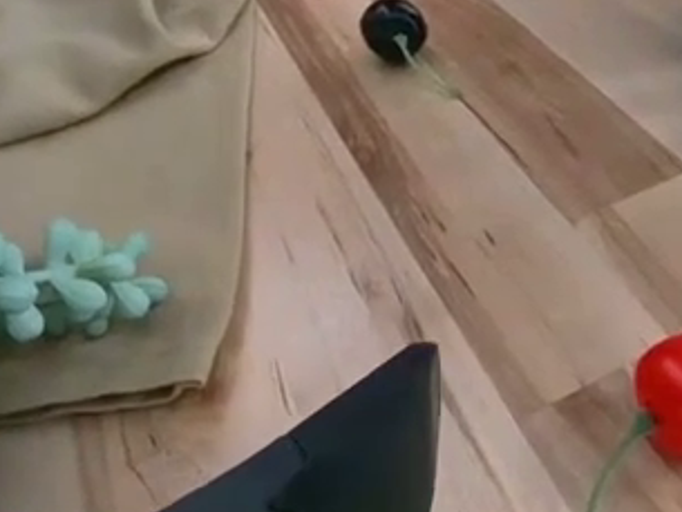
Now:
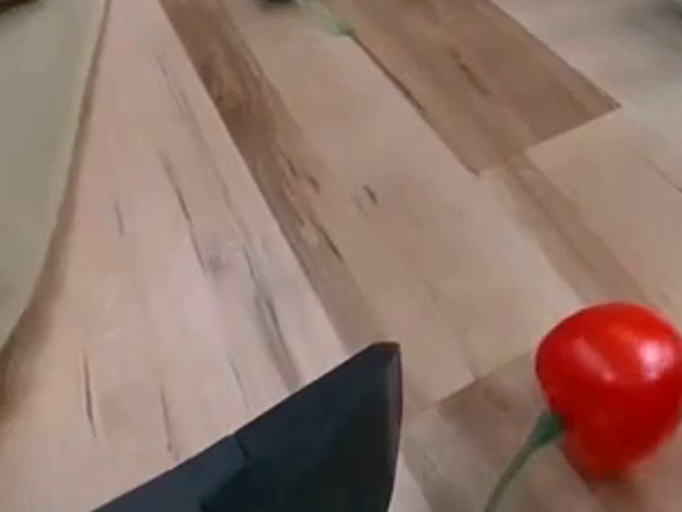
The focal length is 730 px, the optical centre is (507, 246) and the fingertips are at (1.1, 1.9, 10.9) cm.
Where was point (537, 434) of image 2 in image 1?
[635, 428]
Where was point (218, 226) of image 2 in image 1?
[367, 259]
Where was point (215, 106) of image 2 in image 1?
[353, 157]
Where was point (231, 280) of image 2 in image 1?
[383, 304]
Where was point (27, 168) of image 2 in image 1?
[212, 206]
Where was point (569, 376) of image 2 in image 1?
[659, 386]
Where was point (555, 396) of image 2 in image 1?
[649, 401]
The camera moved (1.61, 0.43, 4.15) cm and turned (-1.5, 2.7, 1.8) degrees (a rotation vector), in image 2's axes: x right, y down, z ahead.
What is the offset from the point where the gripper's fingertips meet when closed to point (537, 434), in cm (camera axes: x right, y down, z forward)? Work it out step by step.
Match in image 1: (635, 428)
Lens distortion: small
With the camera's turn undone = (635, 428) rotated by (1.5, -2.7, -1.8) degrees = (604, 403)
Disparity in x = 604 - 537 = 67 px
Pixels from centre = 604 - 507 = 97 px
Depth = (focal length * move right - pixels from centre * move ahead) / disparity = (730 * 1.61 - 97 * 4.15) / 67 = (1175.3 - 402.55) / 67 = 772.75 / 67 = 11.5 cm
Right of the camera = (x - centre x) * depth / focal length = (537 - 507) * 11.5 / 730 = 0.5 cm
Down from the camera = (y - centre y) * depth / focal length = (434 - 246) * 11.5 / 730 = 3.0 cm
From the fingertips = (right, down, depth) - fingertips = (0.5, 3.0, 11.5) - (1.1, 1.9, 10.9) = (-0.6, 1.1, 0.6) cm
Between the fingers? maybe
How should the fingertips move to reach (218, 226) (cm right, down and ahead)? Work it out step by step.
Match in image 1: (367, 259)
Lens distortion: small
With the camera's turn undone = (367, 259) rotated by (1.5, -2.7, -1.8) degrees = (331, 245)
Disparity in x = 331 - 218 = 113 px
Pixels from centre = 331 - 507 = -176 px
Depth = (focal length * move right - pixels from centre * move ahead) / disparity = (730 * 1.61 - (-176) * 4.15) / 113 = (1175.3 - (-730.4)) / 113 = 1905.7 / 113 = 16.9 cm
Right of the camera = (x - centre x) * depth / focal length = (218 - 507) * 16.9 / 730 = -6.7 cm
Down from the camera = (y - centre y) * depth / focal length = (226 - 246) * 16.9 / 730 = -0.5 cm
From the fingertips = (right, down, depth) - fingertips = (-6.7, -0.5, 16.9) - (1.1, 1.9, 10.9) = (-7.8, -2.4, 6.0) cm
Between the fingers? no
